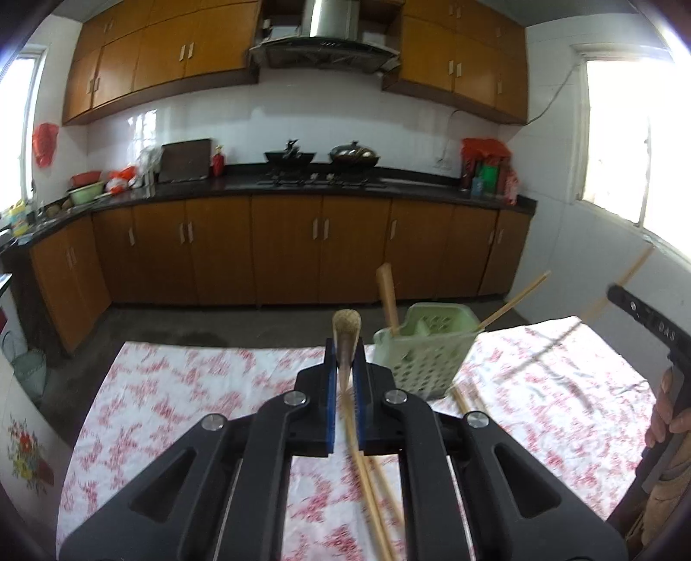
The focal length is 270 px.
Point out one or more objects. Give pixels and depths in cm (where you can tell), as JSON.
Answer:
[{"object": "pale green perforated utensil basket", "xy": [426, 358], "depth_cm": 31.6}, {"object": "floral cloth", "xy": [172, 389], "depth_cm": 33.1}, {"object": "flat wooden handle", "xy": [387, 298]}, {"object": "thin chopstick", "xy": [514, 302], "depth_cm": 27.0}, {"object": "wooden stick", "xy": [347, 341], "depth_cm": 10.1}]

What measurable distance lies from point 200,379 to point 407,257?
1.399 m

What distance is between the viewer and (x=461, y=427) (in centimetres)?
6.5

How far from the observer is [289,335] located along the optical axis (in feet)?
4.680

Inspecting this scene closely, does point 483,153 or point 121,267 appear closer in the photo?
point 121,267

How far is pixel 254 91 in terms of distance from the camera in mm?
1427

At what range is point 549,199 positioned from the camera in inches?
55.28

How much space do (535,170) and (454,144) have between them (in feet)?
2.286

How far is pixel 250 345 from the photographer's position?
4.313 feet

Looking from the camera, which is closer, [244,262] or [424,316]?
[424,316]

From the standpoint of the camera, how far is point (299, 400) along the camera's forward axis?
0.246 feet

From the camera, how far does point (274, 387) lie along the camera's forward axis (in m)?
0.373

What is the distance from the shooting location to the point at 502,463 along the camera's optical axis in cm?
5.0

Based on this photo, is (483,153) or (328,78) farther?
(483,153)

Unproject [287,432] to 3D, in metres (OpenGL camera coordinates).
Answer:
(-0.015, -0.042, -0.064)

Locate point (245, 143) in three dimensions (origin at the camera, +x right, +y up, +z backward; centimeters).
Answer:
(-68.8, 96.8, -159.7)

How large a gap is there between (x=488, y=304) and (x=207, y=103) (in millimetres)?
2607

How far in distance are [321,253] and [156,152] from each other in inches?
57.43
